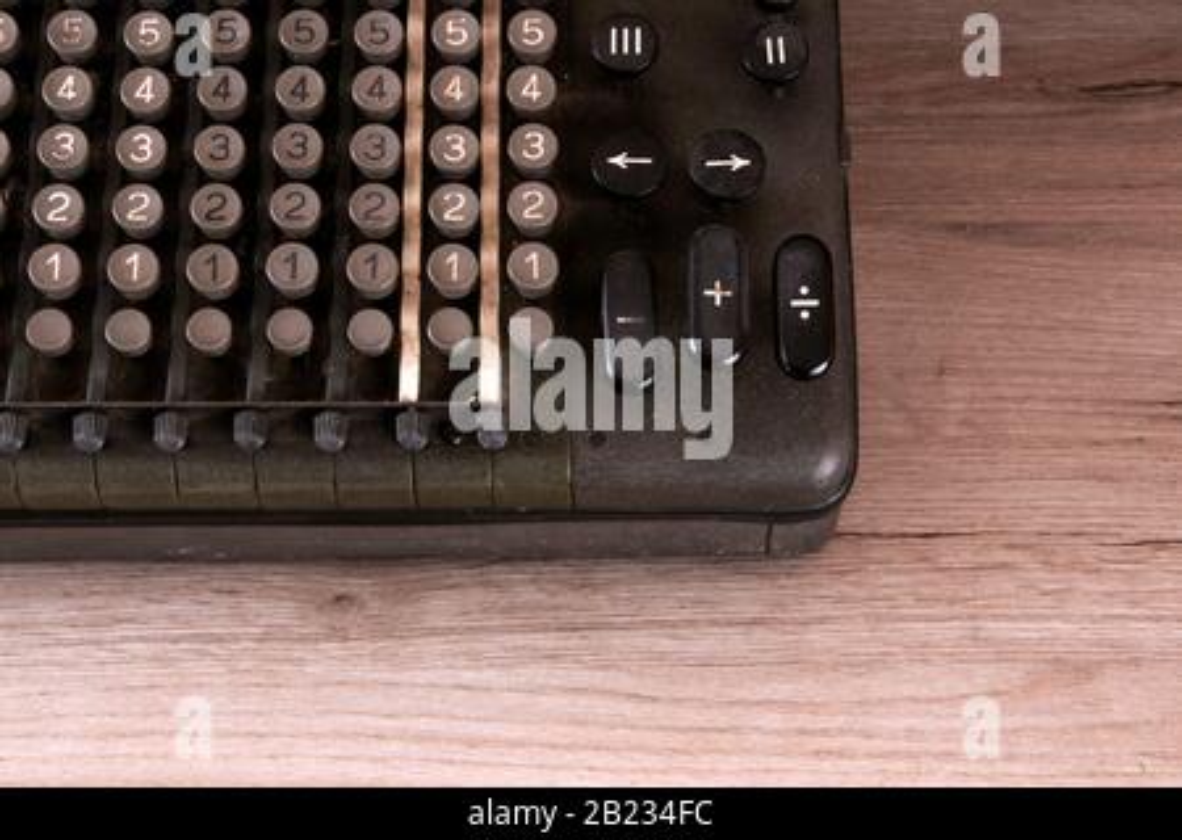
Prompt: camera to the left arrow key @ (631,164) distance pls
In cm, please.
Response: 64.9cm

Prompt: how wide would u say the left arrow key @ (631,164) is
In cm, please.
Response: 1.6cm

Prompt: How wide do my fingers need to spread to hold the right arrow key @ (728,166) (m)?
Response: 0.017m

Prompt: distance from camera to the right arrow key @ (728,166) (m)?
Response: 0.650m

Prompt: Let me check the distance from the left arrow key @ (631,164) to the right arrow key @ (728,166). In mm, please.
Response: 22mm

